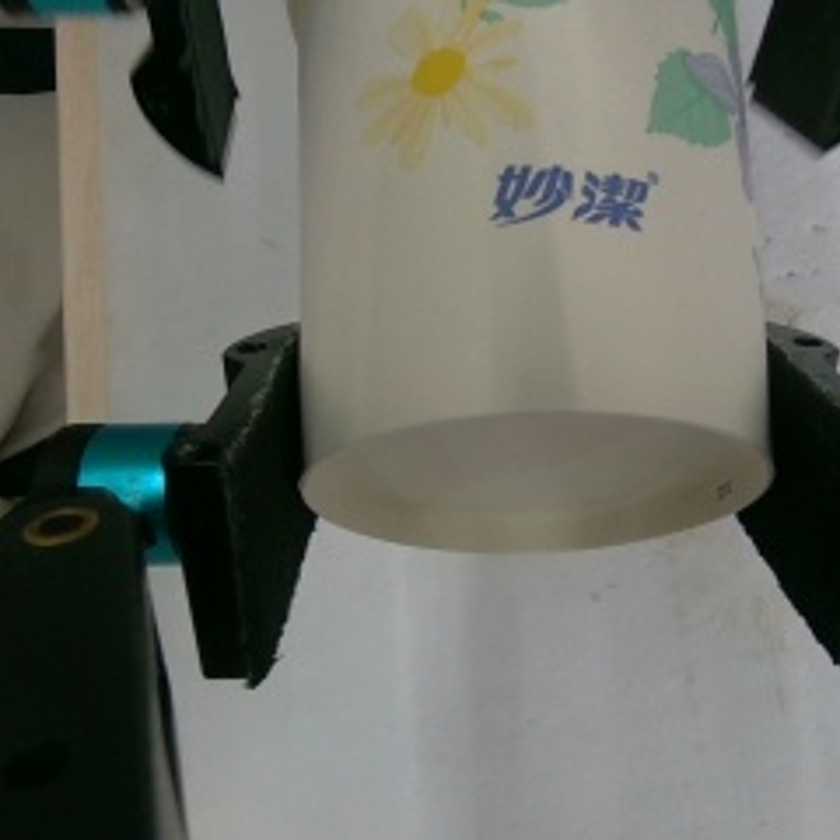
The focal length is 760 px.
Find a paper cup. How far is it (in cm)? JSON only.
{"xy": [537, 323], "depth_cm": 7.0}
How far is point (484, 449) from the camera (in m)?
0.082
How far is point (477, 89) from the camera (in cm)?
7.4
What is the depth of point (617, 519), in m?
0.105
